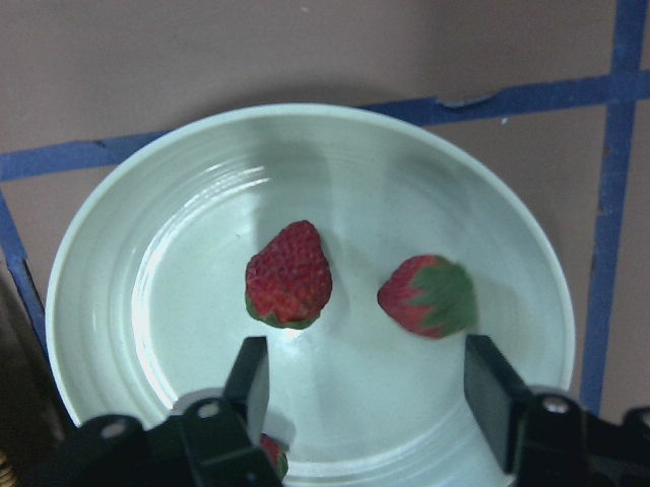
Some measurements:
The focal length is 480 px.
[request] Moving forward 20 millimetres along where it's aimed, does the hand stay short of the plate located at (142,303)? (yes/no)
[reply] Yes
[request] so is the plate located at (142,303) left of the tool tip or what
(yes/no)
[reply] Yes
